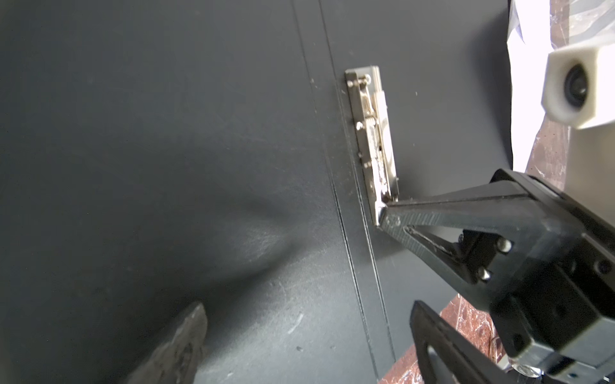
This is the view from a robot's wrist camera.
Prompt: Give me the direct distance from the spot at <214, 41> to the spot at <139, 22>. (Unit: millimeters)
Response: 27 mm.

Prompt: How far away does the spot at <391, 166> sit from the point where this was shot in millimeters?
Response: 155 mm.

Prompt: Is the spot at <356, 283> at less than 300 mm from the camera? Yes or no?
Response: Yes.

